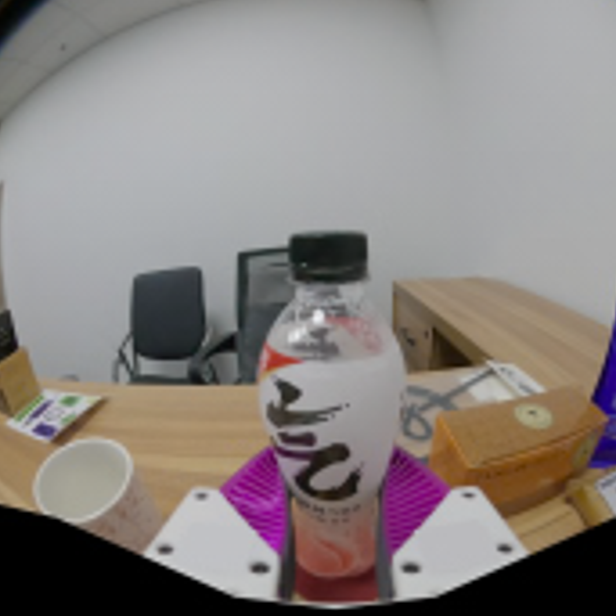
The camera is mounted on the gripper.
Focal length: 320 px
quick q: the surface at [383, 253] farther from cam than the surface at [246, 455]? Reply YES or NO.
YES

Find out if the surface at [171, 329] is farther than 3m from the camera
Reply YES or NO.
NO

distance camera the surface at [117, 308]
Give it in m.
about 1.53m

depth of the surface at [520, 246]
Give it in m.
about 0.96m

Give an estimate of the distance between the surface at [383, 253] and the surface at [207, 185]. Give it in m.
about 0.92m

